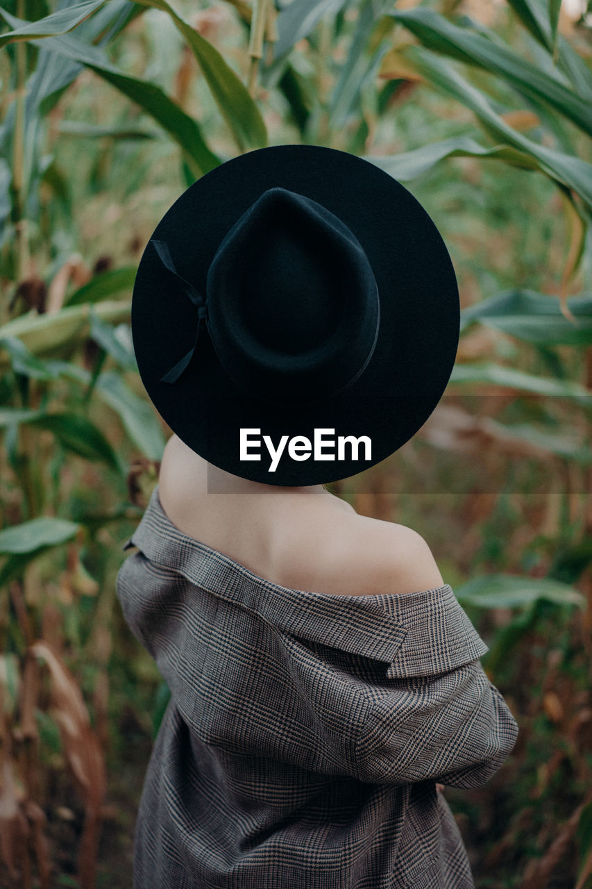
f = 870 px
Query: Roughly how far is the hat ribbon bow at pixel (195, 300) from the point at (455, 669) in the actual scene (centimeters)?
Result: 50.1 centimeters
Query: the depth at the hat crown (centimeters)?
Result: 89.1 centimeters
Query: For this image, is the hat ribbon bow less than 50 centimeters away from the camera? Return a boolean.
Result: false
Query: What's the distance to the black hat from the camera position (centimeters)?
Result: 89.5 centimeters
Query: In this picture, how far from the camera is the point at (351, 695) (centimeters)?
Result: 91.0 centimeters
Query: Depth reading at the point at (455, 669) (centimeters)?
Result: 96.4 centimeters
